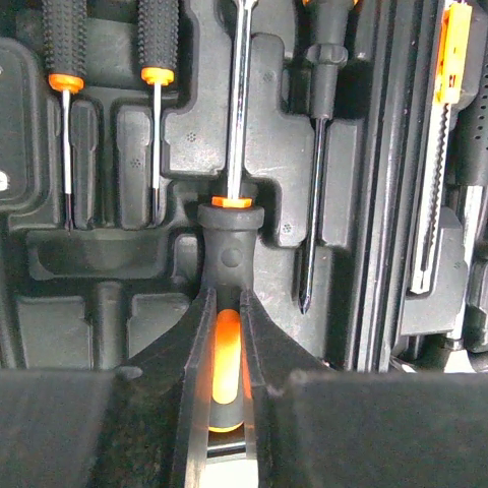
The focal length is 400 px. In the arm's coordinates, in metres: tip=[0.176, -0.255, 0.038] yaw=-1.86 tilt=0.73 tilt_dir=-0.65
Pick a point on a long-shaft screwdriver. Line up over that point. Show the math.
Long-shaft screwdriver: pixel (65, 15)
Going straight down, the gripper lands at: (226, 298)
Offset right in the image ≈ -0.049 m
Offset up in the image ≈ 0.095 m
Image right, in the arm's axes = (cos(yaw), sin(yaw)) = (cos(-1.86), sin(-1.86)) = (-0.285, -0.958)
Image up, in the arm's axes = (-sin(yaw), cos(yaw)) = (0.958, -0.285)
Move = offset right × image right + offset up × image up = -0.049 × (-0.285, -0.958) + 0.095 × (0.958, -0.285) = (0.105, 0.020) m
Goal = tip + move = (0.176, -0.255) + (0.105, 0.020) = (0.281, -0.235) m
Length of the move = √(0.105² + 0.020²) = 0.107 m
Lined up to begin with (within 0.02 m)? 0.107 ≥ 0.02, so no
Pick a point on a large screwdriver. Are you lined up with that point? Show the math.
Large screwdriver: pixel (327, 53)
Going straight down, the gripper lands at: (226, 298)
Offset right in the image ≈ 0.036 m
Offset up in the image ≈ 0.088 m
Image right, in the arm's axes = (cos(yaw), sin(yaw)) = (cos(-1.86), sin(-1.86)) = (-0.285, -0.958)
Image up, in the arm's axes = (-sin(yaw), cos(yaw)) = (0.958, -0.285)
Move = offset right × image right + offset up × image up = 0.036 × (-0.285, -0.958) + 0.088 × (0.958, -0.285) = (0.074, -0.060) m
Goal = tip + move = (0.176, -0.255) + (0.074, -0.060) = (0.250, -0.315) m
Length of the move = √(0.074² + (-0.060)²) = 0.095 m
Lined up (within 0.02 m)? 0.095 ≥ 0.02, so no
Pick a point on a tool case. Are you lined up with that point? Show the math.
Tool case: pixel (83, 297)
Going straight down, the gripper lands at: (226, 298)
Offset right in the image ≈ -0.051 m
Offset up in the image ≈ 0.003 m
Image right, in the arm's axes = (cos(yaw), sin(yaw)) = (cos(-1.86), sin(-1.86)) = (-0.285, -0.958)
Image up, in the arm's axes = (-sin(yaw), cos(yaw)) = (0.958, -0.285)
Move = offset right × image right + offset up × image up = -0.051 × (-0.285, -0.958) + 0.003 × (0.958, -0.285) = (0.017, 0.048) m
Goal = tip + move = (0.176, -0.255) + (0.017, 0.048) = (0.193, -0.207) m
Length of the move = √(0.017² + 0.048²) = 0.051 m
Lined up (within 0.02 m)? 0.051 ≥ 0.02, so no
